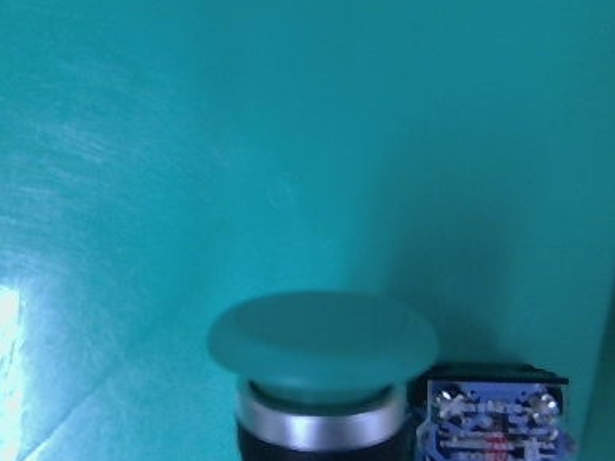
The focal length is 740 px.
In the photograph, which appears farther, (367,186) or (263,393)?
(367,186)

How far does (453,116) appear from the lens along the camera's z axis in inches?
7.89

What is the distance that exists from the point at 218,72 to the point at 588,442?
14.1 centimetres

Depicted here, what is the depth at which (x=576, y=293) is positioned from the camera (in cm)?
20.2

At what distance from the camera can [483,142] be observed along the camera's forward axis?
0.658 feet

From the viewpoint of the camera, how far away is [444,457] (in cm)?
17.7

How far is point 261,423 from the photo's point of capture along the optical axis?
0.12 metres

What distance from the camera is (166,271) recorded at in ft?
0.65

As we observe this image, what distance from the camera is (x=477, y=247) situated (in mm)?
201

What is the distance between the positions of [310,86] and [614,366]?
0.11m

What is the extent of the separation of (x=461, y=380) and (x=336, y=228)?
5.2 cm

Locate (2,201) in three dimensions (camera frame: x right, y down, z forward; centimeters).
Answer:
(-8.2, -0.8, 19.4)

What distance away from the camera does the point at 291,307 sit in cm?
14.9

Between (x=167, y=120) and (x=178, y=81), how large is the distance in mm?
10

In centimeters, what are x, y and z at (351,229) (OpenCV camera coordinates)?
(1.2, 0.0, 19.9)

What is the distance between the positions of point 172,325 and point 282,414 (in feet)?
0.27

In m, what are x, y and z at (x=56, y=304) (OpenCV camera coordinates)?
(-0.068, 0.020, 0.196)

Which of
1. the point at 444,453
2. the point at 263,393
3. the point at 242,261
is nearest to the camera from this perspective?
the point at 263,393

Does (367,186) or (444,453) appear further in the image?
(367,186)

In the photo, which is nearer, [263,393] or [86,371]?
[263,393]

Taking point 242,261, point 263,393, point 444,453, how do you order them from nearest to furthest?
point 263,393, point 444,453, point 242,261

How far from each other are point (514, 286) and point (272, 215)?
67mm

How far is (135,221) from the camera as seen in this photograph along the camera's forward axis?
0.20m
